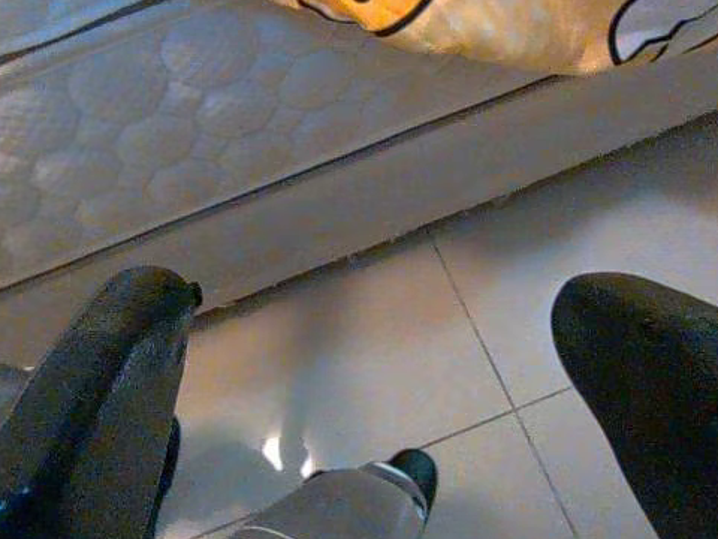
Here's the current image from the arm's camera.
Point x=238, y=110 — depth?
It's roughly 0.457 meters from the lens.
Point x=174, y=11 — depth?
It's roughly 0.370 meters from the lens.
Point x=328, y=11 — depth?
It's roughly 0.366 meters from the lens.
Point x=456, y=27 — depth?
It's roughly 0.360 meters from the lens.
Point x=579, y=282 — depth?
It's roughly 0.098 meters from the lens.
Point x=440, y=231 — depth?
It's roughly 0.794 meters from the lens.
